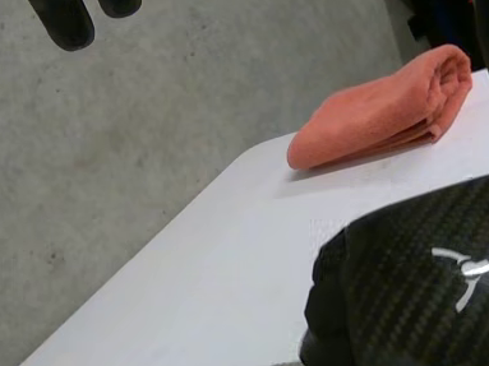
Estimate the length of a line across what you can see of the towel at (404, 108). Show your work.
True size ≈ 25.8 cm
Edges: (288, 161), (471, 78)
Size in the image = √((471 - 288)² + (161 - 78)²) = 201 px
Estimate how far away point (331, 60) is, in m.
1.324
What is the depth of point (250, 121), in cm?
102.8
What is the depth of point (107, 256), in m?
0.724
